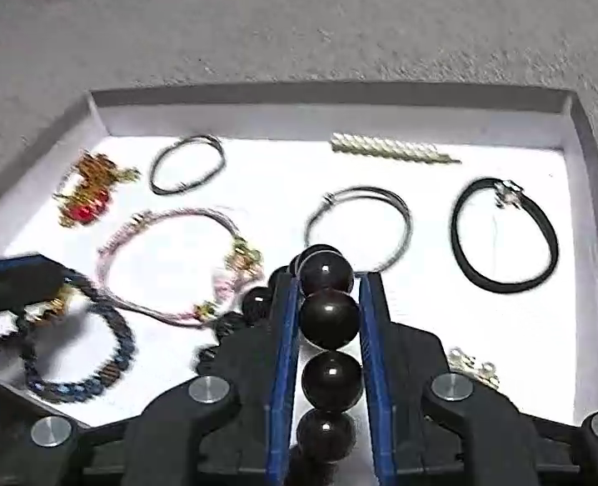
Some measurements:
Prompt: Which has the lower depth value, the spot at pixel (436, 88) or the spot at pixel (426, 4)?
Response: spot at pixel (436, 88)

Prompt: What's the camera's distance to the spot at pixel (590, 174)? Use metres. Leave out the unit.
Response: 0.179

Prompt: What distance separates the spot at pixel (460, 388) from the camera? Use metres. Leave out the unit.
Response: 0.080

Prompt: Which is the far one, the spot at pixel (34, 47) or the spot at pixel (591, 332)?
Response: spot at pixel (34, 47)

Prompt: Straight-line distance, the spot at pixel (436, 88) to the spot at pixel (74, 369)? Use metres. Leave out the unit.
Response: 0.207

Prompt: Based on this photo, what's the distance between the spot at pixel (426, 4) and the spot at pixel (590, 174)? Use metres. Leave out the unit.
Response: 0.258

